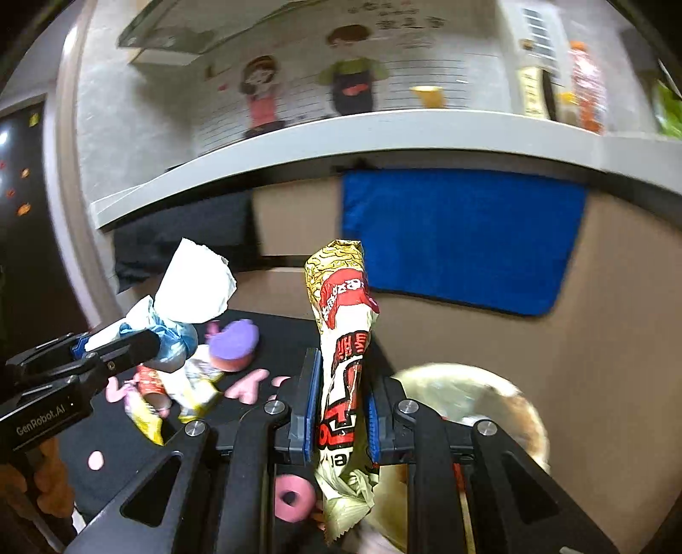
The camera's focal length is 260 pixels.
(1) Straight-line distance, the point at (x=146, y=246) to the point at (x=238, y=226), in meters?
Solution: about 0.360 meters
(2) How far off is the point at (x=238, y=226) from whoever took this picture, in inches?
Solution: about 16.1 inches
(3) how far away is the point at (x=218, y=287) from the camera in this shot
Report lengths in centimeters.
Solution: about 14.4 centimeters
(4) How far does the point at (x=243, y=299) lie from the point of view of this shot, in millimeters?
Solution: about 530 millimeters
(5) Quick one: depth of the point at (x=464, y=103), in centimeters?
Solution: about 62.2 centimeters
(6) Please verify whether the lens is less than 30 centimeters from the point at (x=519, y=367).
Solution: no
